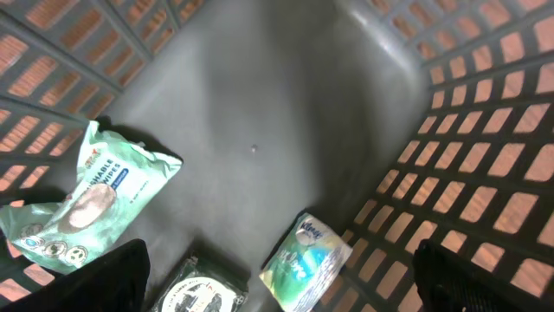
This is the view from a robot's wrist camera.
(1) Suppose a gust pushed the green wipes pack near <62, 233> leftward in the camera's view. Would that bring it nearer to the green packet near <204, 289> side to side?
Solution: No.
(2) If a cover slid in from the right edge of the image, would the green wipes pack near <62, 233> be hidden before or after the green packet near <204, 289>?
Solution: After.
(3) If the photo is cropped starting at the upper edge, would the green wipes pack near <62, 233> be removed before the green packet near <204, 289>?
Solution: Yes.
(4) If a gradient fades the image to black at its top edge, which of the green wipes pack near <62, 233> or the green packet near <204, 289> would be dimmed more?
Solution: The green wipes pack.
